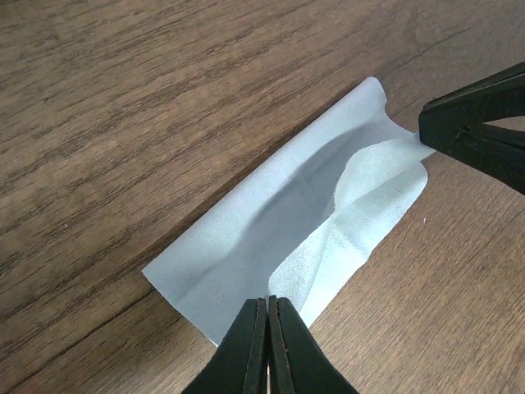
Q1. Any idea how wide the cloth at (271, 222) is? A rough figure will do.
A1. 7 centimetres

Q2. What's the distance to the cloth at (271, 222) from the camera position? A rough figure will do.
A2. 14 centimetres

